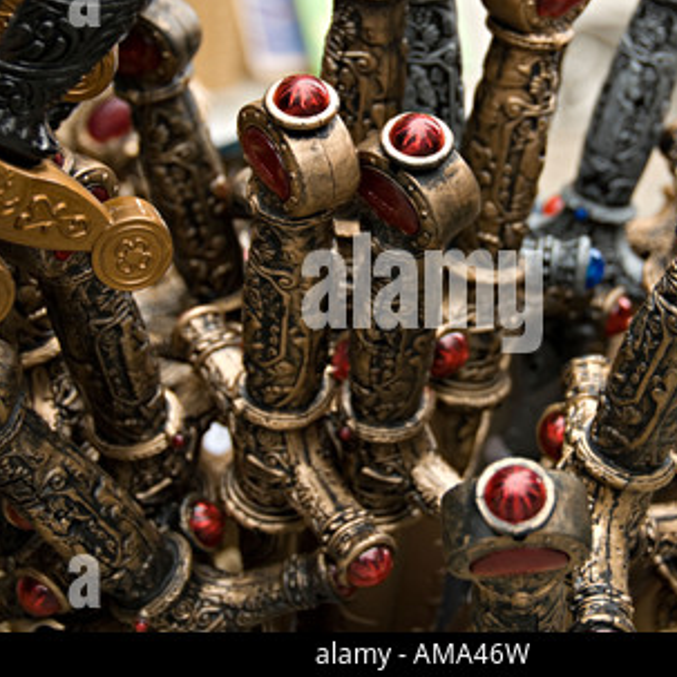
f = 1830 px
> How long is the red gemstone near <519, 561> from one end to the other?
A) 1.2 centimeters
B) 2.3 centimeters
B)
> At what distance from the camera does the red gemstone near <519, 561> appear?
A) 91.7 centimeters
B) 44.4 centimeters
B)
